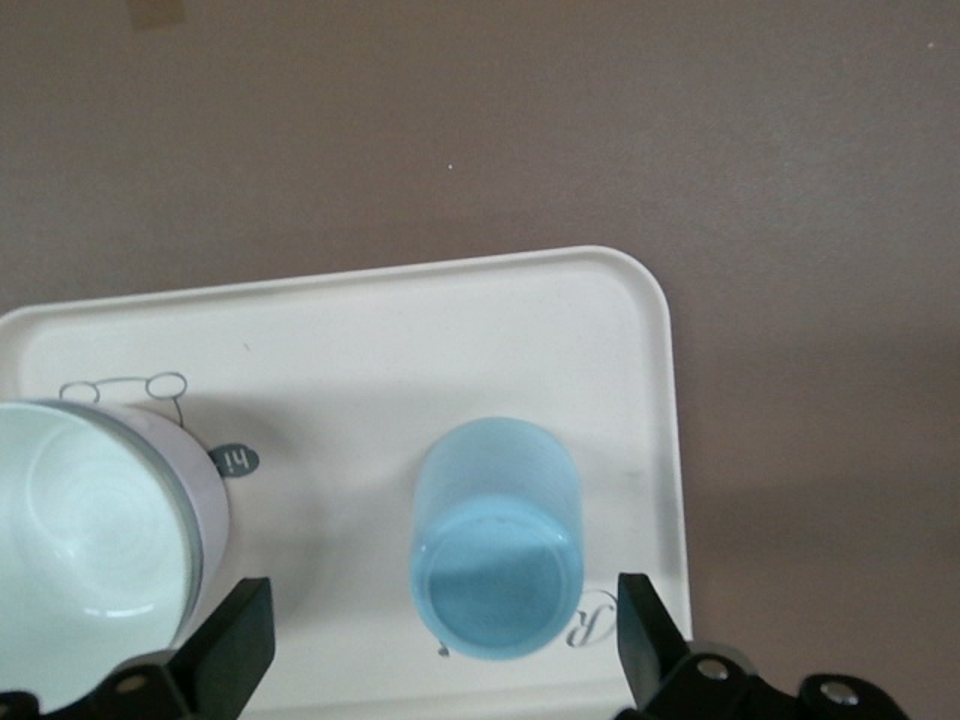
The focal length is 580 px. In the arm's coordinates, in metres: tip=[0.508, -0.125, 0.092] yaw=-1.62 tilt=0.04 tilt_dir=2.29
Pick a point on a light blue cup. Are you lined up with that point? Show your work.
Light blue cup: at (498, 516)
Spot straight below the gripper: (453, 557)
Offset right in the image ≈ 0.014 m
Offset up in the image ≈ 0.012 m
Image right, in the arm's axes = (cos(yaw), sin(yaw)) = (cos(-1.62), sin(-1.62)) = (-0.049, -0.999)
Image up, in the arm's axes = (-sin(yaw), cos(yaw)) = (0.999, -0.049)
Move = offset right * image right + offset up * image up = 0.014 * (-0.049, -0.999) + 0.012 * (0.999, -0.049) = (0.011, -0.015) m
Goal = tip + move = (0.508, -0.125) + (0.011, -0.015) = (0.519, -0.140) m
Distance to move = sqrt(0.011^2 + (-0.015)^2) = 0.019 m
Lined up (within 0.02 m)? 0.019 < 0.02, so yes
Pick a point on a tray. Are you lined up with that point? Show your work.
Tray: at (318, 386)
Spot straight below the gripper: (453, 557)
Offset right in the image ≈ -0.067 m
Offset up in the image ≈ 0.043 m
Image right, in the arm's axes = (cos(yaw), sin(yaw)) = (cos(-1.62), sin(-1.62)) = (-0.049, -0.999)
Image up, in the arm's axes = (-sin(yaw), cos(yaw)) = (0.999, -0.049)
Move = offset right * image right + offset up * image up = -0.067 * (-0.049, -0.999) + 0.043 * (0.999, -0.049) = (0.046, 0.065) m
Goal = tip + move = (0.508, -0.125) + (0.046, 0.065) = (0.554, -0.060) m
Distance to move = sqrt(0.046^2 + 0.065^2) = 0.080 m
Lined up (within 0.02 m)? 0.080 >= 0.02, so no
